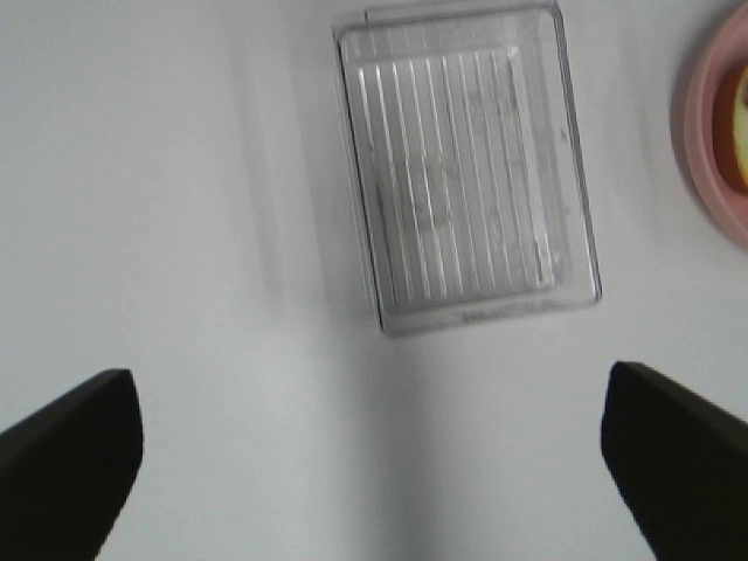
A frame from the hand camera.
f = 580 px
**Question:** Before grasping, in my camera's picture, do I need to go up or down to point straight at the pink plate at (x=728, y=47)?
**Answer:** up

**Question:** Which side of the fingers is the pink plate on, and how far over (inches)?
**Answer:** 9.3 right

**Question:** Along the gripper's forward direction, how far do the fingertips have left to the pink plate (inches)? Digits only.
**Answer:** 11.6

